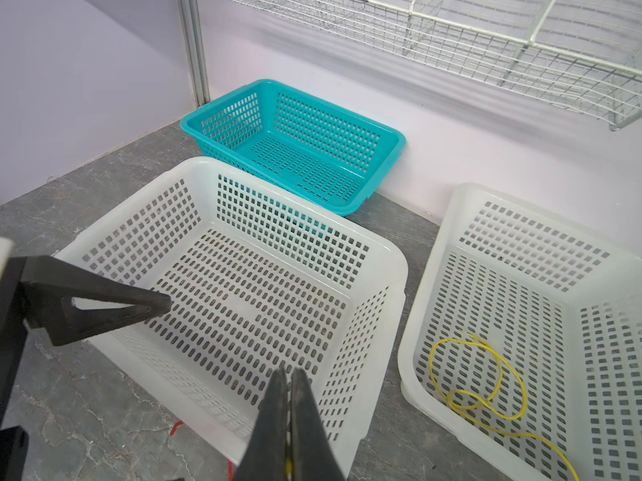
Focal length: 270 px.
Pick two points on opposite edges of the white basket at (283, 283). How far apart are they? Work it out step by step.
Actual size ≈ 35.6 cm
Edge pixels: (74, 241), (381, 383)
Size in pixels = √((381 - 74)² + (383 - 241)²) = 338 px
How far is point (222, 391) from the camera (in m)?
0.317
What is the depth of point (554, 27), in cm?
32.7
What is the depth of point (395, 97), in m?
0.487
